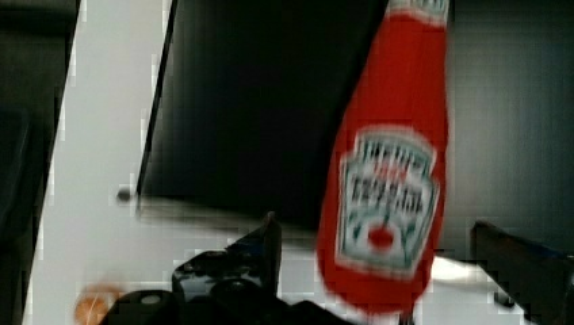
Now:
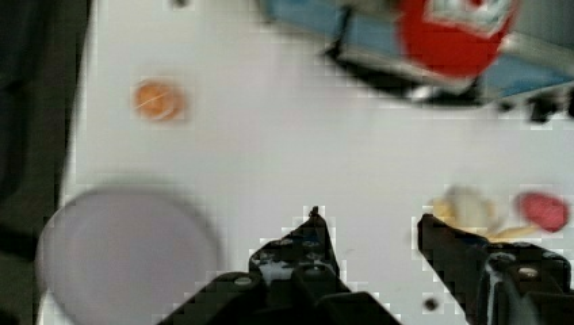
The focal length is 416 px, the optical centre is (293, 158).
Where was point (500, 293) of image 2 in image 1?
on the gripper
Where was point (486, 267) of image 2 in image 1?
on the gripper
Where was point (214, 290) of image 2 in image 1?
on the gripper
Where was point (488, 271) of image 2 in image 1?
on the gripper
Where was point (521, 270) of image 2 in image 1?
on the gripper
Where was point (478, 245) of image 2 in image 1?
on the gripper
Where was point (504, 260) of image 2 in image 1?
on the gripper
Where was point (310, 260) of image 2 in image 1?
on the gripper
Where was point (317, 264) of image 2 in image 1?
on the gripper
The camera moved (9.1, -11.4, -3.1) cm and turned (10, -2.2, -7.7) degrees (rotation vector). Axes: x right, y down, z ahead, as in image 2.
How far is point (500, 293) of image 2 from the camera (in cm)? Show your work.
Same point in image 1: it moves with the camera, so can't triangulate
Depth by eye ≈ 11.6 cm
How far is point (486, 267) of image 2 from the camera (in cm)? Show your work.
Same point in image 1: it moves with the camera, so can't triangulate
Depth by eye ≈ 12.3 cm
